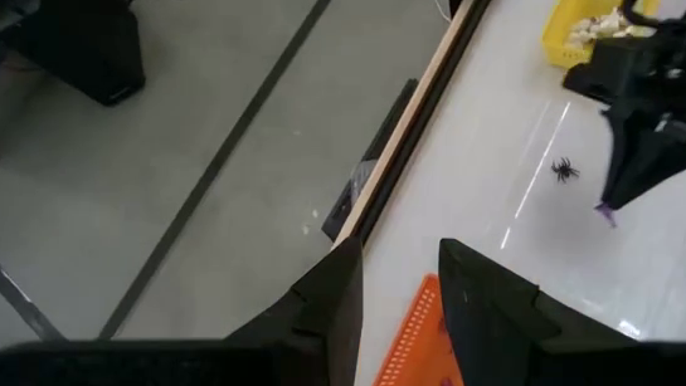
Estimate depth: the orange basket at x=418, y=351.
[A] 0.87 meters
[B] 0.49 meters
[C] 0.27 meters
[D] 0.15 meters
B
Length of the straight line joining the black spider at x=565, y=169 and the spot at pixel x=195, y=35?
[A] 1.55 meters
[B] 2.23 meters
[C] 3.23 meters
B
Could you tell me how far apart the spot at pixel x=185, y=107 and the orange basket at x=418, y=351 really are?
[A] 3.12 meters
[B] 8.30 meters
[C] 5.09 meters
[D] 1.91 meters
D
Measure the straight-line distance from the spot at pixel x=20, y=174 to the spot at pixel x=538, y=279.
[A] 1.38 meters
[B] 3.90 meters
[C] 2.76 meters
[D] 1.95 meters
C
How far off is the spot at pixel x=271, y=316 from whoever took this picture?
[A] 0.03 meters
[B] 0.14 meters
[C] 0.07 meters
[D] 0.29 meters
C
please estimate depth for the black spider at x=565, y=169
[A] 0.29 meters
[B] 0.50 meters
B
Work out how far the spot at pixel x=492, y=155 is from the camera's viewpoint.
[A] 1.03 meters
[B] 0.54 meters
B
